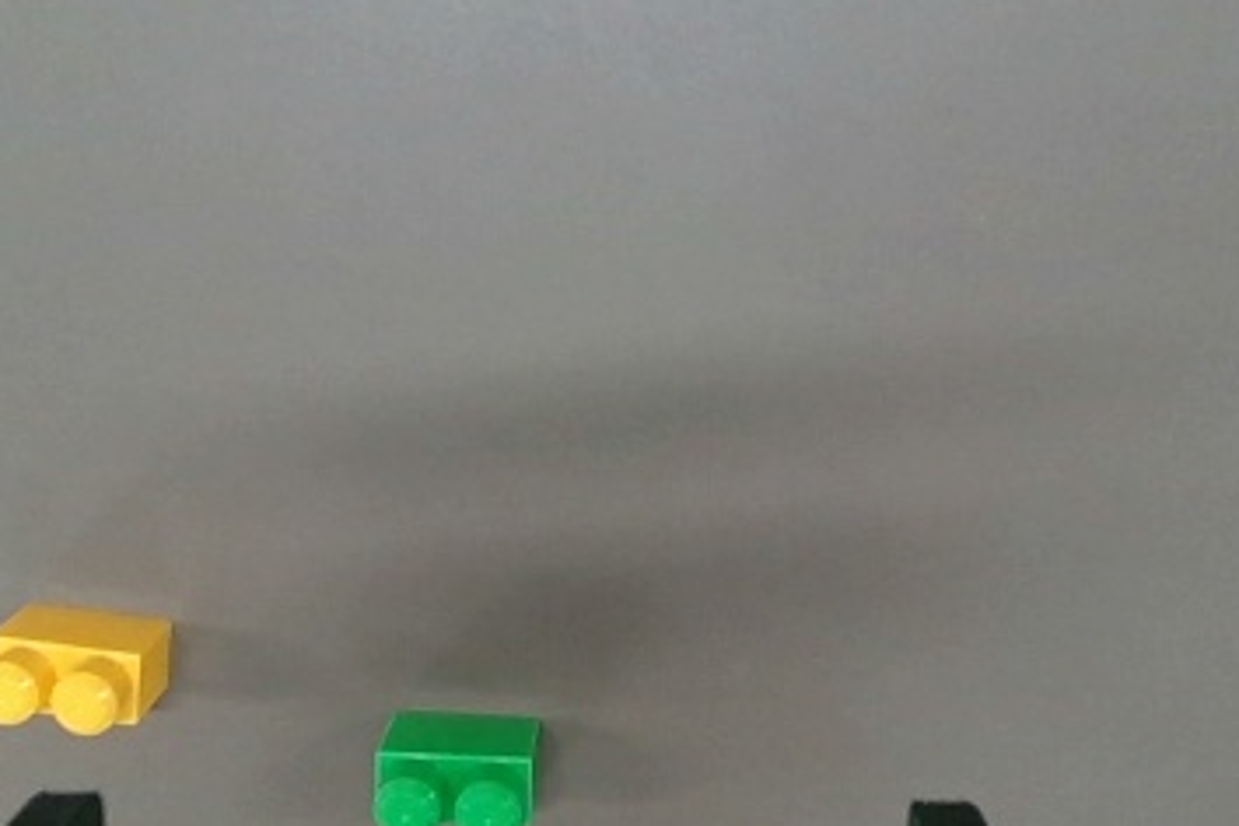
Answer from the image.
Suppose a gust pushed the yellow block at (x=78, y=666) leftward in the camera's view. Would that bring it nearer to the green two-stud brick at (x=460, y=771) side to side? no
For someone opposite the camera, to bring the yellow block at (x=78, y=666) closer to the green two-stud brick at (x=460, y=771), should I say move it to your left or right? left
